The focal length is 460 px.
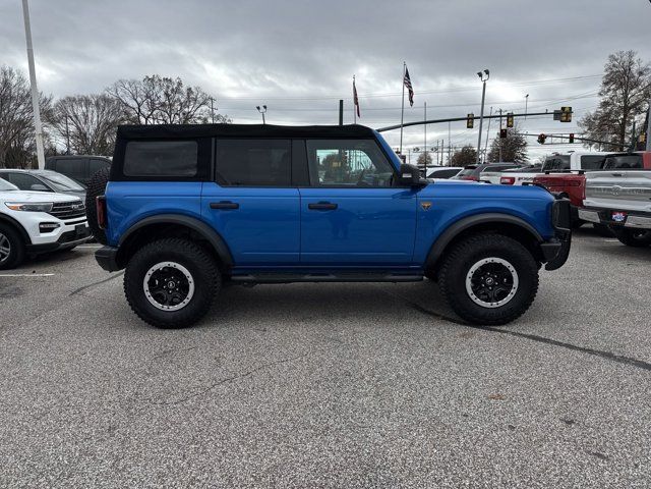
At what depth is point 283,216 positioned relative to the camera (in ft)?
13.8

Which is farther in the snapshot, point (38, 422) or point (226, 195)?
point (226, 195)

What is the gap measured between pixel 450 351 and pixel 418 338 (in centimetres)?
36

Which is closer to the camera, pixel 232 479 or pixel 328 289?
pixel 232 479

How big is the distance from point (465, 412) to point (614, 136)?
54694mm

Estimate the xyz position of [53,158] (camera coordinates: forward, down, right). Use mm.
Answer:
(13320, -2463, -7797)

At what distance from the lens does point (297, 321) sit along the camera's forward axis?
457 cm

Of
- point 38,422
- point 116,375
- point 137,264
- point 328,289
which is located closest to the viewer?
point 38,422

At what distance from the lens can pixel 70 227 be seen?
25.1 ft

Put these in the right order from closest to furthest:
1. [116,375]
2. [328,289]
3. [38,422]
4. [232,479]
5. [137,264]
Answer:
[232,479] < [38,422] < [116,375] < [137,264] < [328,289]

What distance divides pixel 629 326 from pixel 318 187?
3179 mm

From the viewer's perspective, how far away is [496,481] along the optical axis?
224cm

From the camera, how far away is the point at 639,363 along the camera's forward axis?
353 cm

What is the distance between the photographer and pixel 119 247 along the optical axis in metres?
4.22

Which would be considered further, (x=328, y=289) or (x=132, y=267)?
(x=328, y=289)

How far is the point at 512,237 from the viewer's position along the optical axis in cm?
459

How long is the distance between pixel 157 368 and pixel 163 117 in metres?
61.7

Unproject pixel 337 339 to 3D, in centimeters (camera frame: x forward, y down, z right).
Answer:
(408, 84, 10)

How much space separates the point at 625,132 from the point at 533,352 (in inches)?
2098

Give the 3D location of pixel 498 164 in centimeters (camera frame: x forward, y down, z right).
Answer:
(1912, -329, 714)

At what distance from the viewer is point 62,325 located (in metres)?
4.50

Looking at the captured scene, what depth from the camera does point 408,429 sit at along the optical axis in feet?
8.80

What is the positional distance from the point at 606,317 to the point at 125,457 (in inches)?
175
